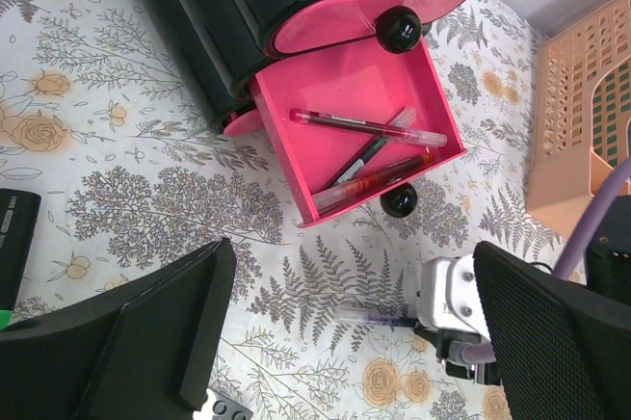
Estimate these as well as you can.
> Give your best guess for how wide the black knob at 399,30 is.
2.9 cm
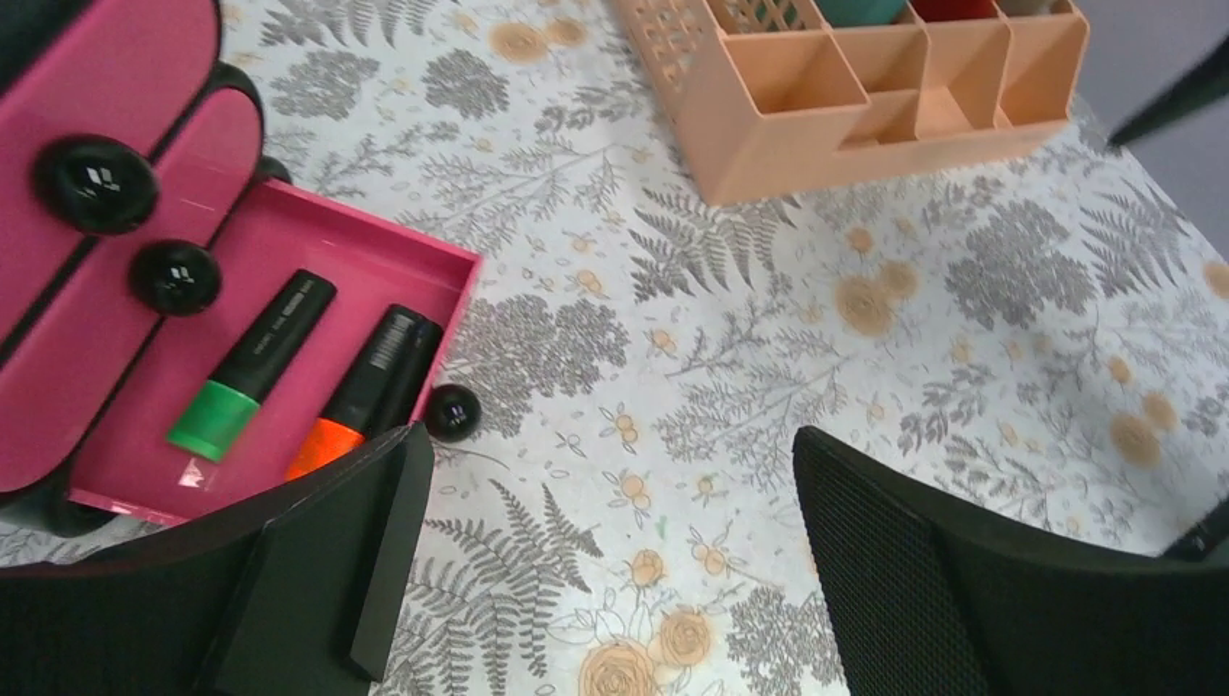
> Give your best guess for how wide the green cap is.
2.5 cm
